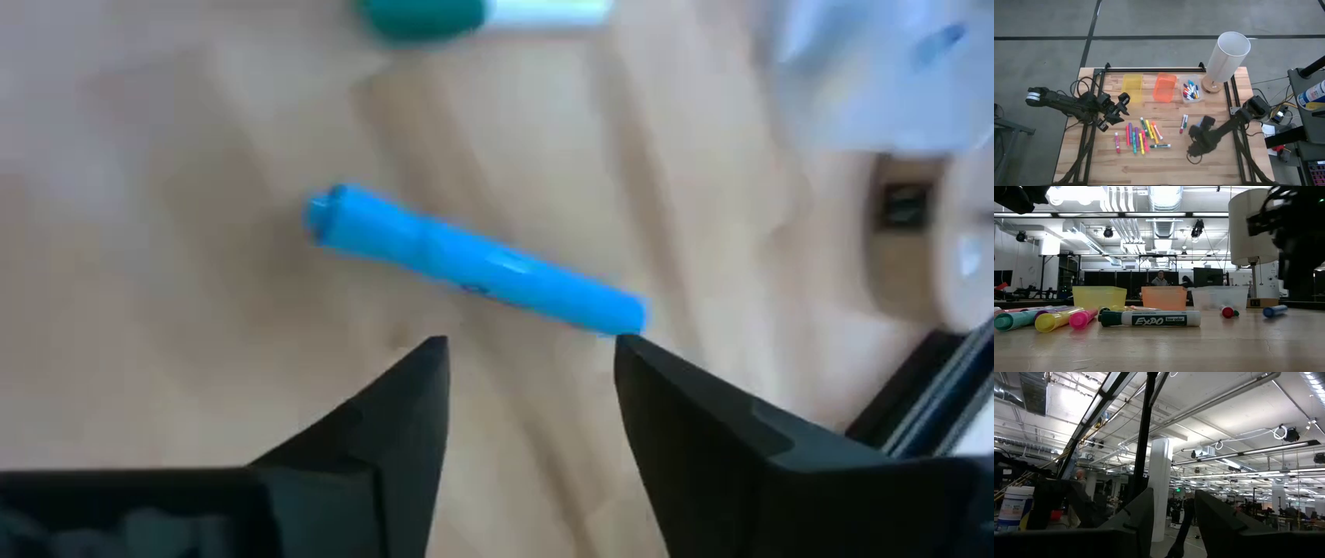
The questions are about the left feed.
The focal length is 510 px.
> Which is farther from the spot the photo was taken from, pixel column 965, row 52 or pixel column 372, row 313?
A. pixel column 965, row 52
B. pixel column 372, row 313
A
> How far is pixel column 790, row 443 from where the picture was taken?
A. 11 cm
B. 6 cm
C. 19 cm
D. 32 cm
B
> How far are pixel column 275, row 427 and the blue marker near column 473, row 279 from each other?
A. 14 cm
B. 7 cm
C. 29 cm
B
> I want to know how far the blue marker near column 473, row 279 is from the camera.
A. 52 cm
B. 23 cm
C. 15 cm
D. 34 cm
C
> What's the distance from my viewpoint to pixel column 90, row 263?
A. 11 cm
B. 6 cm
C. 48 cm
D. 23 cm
A
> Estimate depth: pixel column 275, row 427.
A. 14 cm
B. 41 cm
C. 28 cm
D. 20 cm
A
